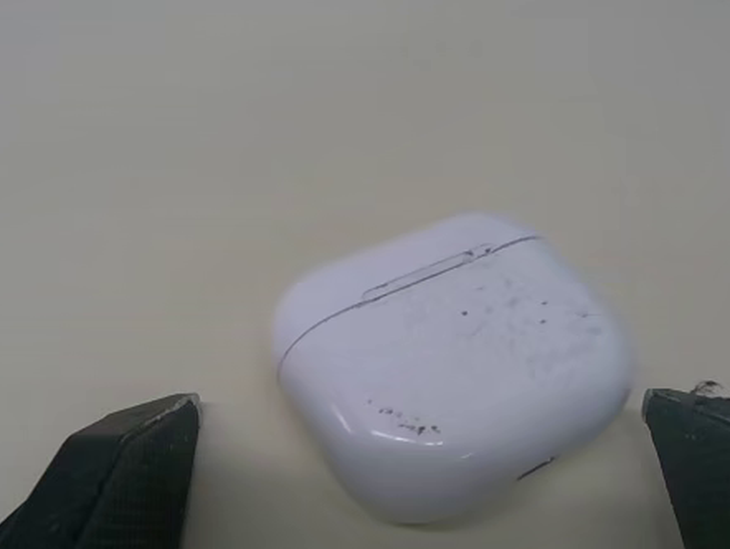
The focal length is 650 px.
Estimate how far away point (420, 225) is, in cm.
12.4
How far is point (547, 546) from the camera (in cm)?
9.6
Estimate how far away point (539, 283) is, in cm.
9.9
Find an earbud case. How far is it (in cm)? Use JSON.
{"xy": [451, 364], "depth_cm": 9.0}
